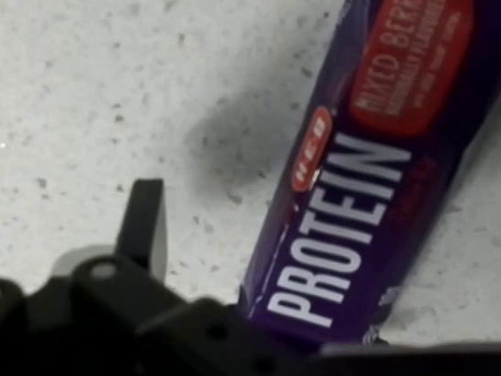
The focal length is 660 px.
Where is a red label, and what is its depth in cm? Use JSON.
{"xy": [420, 35], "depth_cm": 13.2}
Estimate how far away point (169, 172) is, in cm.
17.5
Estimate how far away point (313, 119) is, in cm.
15.1
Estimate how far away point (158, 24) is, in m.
0.15
